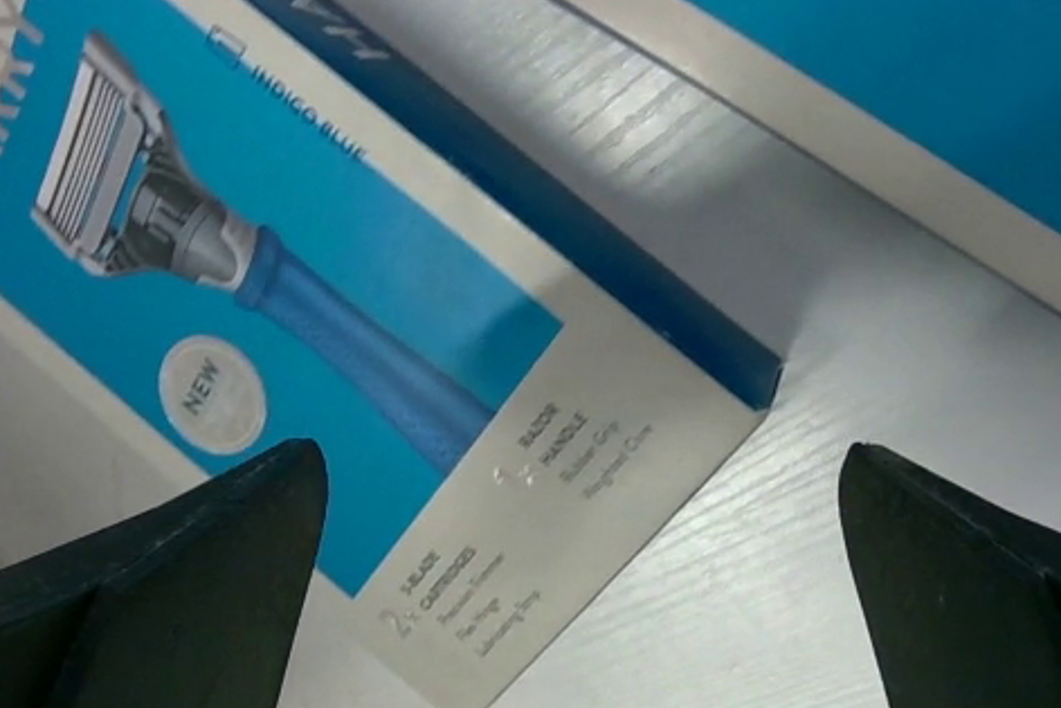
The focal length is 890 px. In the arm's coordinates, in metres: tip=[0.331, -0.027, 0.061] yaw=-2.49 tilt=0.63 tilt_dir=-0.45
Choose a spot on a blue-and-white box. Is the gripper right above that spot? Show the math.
Blue-and-white box: pixel (230, 216)
Going straight down, the gripper lands at: (606, 394)
Error right in the image ~ -0.083 m
Error up in the image ~ 0.029 m
Image right, in the arm's axes = (cos(yaw), sin(yaw)) = (cos(-2.49), sin(-2.49)) = (-0.795, -0.606)
Image up, in the arm's axes = (-sin(yaw), cos(yaw)) = (0.606, -0.795)
Move = error right * image right + error up * image up = -0.083 * (-0.795, -0.606) + 0.029 * (0.606, -0.795) = (0.084, 0.027) m
New position = tip + move = (0.331, -0.027) + (0.084, 0.027) = (0.415, 0.000) m
Distance to move = sqrt(0.084**2 + 0.027**2) = 0.088 m
Lined up (within 0.02 m)? 0.088 >= 0.02, so no
